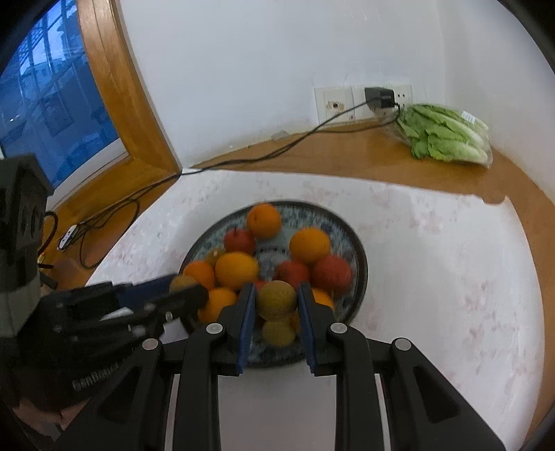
> How far off is the spot at pixel (210, 60) from whoever took this picture?
0.30m
> Roughly how far is the spot at pixel (168, 236) from the spot at pixel (250, 146) in the actual scene?
0.27m
> For this image, determine the depth of the spot at pixel (251, 387).
0.13m
> Between the spot at pixel (210, 60) and the spot at pixel (330, 122), how far is it?
0.29m
> Need depth of the spot at pixel (250, 146) from the camera.
0.44m
> What's the range from the camera to the spot at pixel (443, 165)?
0.27m
> What's the depth to the spot at pixel (349, 83)?
0.37m
